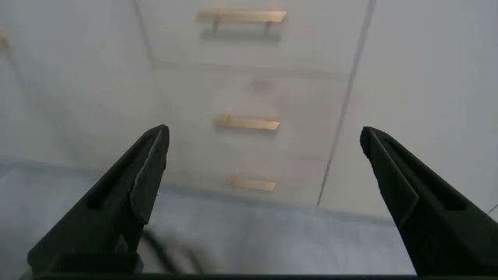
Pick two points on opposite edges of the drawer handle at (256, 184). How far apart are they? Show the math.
True size ≈ 14.0 cm
Endpoints: (228, 179), (274, 187)
Apparent size = √((274 - 228)² + (187 - 179)²) = 47 px
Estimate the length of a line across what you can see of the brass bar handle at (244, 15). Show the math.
True size ≈ 15.1 cm
Endpoints: (198, 14), (285, 16)
Apparent size = √((285 - 198)² + (16 - 14)²) = 87 px
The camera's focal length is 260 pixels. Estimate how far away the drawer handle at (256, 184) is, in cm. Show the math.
Depth = focal length · true size / apparent size = 260 · 14.0 / 47 = 77.4 cm
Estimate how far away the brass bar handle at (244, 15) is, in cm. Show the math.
Depth = focal length · true size / apparent size = 260 · 15.1 / 87 = 45.1 cm
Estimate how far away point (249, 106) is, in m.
0.562
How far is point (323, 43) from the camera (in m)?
0.437
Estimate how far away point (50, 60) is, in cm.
59.1
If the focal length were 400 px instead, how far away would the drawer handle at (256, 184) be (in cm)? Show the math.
Depth = focal length · true size / apparent size = 400 · 14.0 / 47 = 119.1 cm
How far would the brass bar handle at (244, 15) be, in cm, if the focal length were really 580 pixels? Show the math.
Depth = focal length · true size / apparent size = 580 · 15.1 / 87 = 100.7 cm
